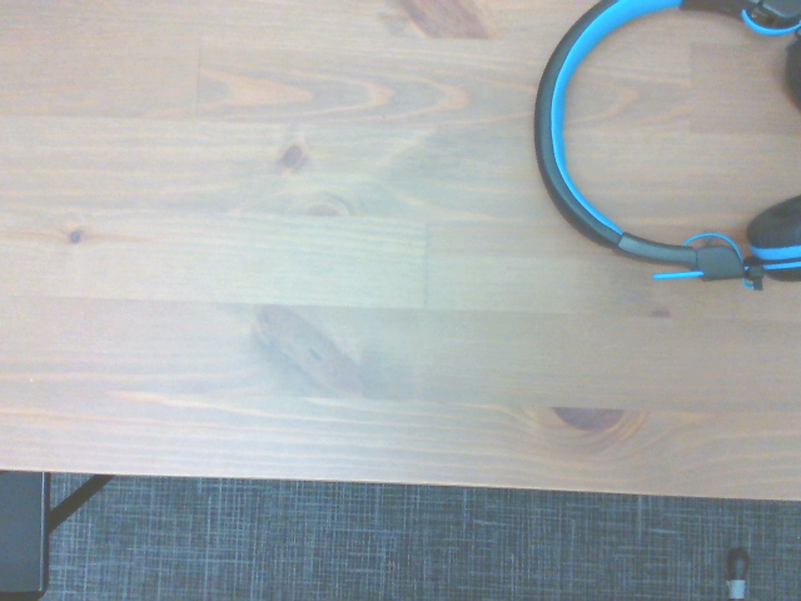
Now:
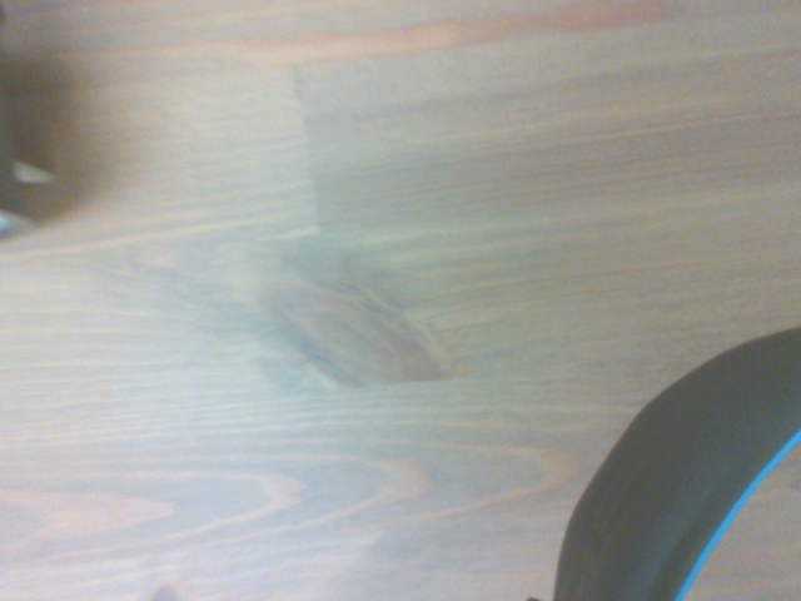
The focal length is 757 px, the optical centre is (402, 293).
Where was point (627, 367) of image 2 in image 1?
[598, 45]
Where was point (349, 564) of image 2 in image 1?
[413, 146]
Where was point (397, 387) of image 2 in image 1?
[459, 40]
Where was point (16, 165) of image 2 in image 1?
out of view
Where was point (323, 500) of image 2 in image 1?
[404, 104]
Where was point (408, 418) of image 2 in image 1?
[463, 60]
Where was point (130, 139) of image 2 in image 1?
out of view
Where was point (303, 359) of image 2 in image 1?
[406, 15]
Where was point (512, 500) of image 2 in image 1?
[518, 119]
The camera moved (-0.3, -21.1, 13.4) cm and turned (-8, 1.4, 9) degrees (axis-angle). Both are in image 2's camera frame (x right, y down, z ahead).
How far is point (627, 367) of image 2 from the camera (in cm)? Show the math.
Same point in image 1: (598, 45)
Lens distortion: small
Without the rotation = (598, 45) rotated by (8, -1.4, -9) degrees = (538, -105)
Shift in y = -105 − 367 = -472 px
Pixels from centre = -105 − 293 = -398 px
Depth = (focal length × move down − pixels from centre × move ahead) / shift = (757 × (-21.1) − (-398) × 13.4) / (-472) = (-15972.7 − (-5333.2)) / (-472) = -10639.5 / (-472) = 22.5 cm
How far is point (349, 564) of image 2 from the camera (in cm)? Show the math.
Same point in image 1: (413, 146)
Lens distortion: small
Without the rotation = (413, 146) rotated by (8, -1.4, -9) degrees = (362, 34)
Shift in y = 34 − 564 = -530 px
Pixels from centre = 34 − 293 = -259 px
Depth = (focal length × move down − pixels from centre × move ahead) / shift = (757 × (-21.1) − (-259) × 13.4) / (-530) = (-15972.7 − (-3470.6)) / (-530) = -12502.1 / (-530) = 23.6 cm
